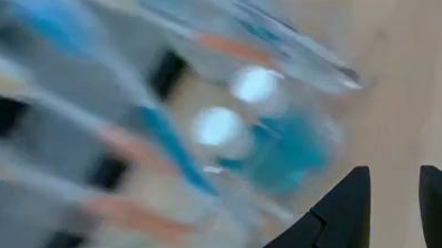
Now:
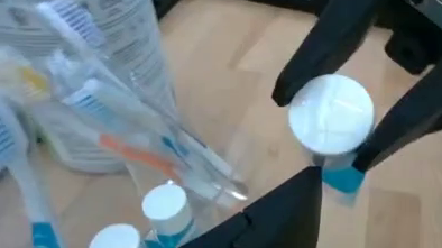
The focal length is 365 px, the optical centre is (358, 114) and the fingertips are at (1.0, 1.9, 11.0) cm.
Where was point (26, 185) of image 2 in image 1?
[122, 73]
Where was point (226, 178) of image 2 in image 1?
[330, 65]
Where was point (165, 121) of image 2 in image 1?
[236, 3]
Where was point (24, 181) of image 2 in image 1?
[118, 68]
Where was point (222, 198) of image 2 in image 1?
[334, 87]
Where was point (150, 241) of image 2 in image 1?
[255, 126]
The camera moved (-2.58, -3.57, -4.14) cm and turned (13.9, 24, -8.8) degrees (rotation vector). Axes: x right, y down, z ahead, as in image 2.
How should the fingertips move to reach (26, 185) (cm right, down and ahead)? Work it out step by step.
Same point in image 1: (122, 73)
Lens distortion: small
With the camera's turn undone = (122, 73) rotated by (-13.9, -24, 8.8) degrees = (-185, 95)
Shift in x = -185 - 26 = -211 px
Pixels from centre = -185 - 358 = -543 px
Depth = (focal length · move right - pixels from centre · move ahead) / shift = (365 · (-2.58) - (-543) · (-4.14)) / (-211) = (-941.7 - 2248.02) / (-211) = -3189.72 / (-211) = 15.1 cm
Right of the camera ≈ -14.0 cm
Down from the camera ≈ 3.0 cm
From the fingertips = (right, down, depth) - fingertips = (-14.0, 3.0, 15.1) - (1.0, 1.9, 11.0) = (-15.0, 1.1, 4.1) cm
Between the fingers? no
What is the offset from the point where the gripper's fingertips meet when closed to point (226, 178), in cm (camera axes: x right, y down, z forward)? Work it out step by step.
Same point in image 1: (330, 65)
Lens distortion: small
With the camera's turn undone = (330, 65) rotated by (-13.9, -24, 8.8) degrees = (163, 137)
Shift in x = 163 - 226 = -63 px
Pixels from centre = 163 - 358 = -195 px
Depth = (focal length · move right - pixels from centre · move ahead) / shift = (365 · (-2.58) - (-195) · (-4.14)) / (-63) = (-941.7 - 807.3) / (-63) = -1749 / (-63) = 27.8 cm
Right of the camera = (x - centre x) · depth / focal length = (226 - 358) · 27.8 / 365 = -10.1 cm
Down from the camera = (y - centre y) · depth / focal length = (178 - 114) · 27.8 / 365 = 4.9 cm
From the fingertips = (right, down, depth) - fingertips = (-10.1, 4.9, 27.8) - (1.0, 1.9, 11.0) = (-11.1, 3.0, 16.8) cm
Between the fingers? no
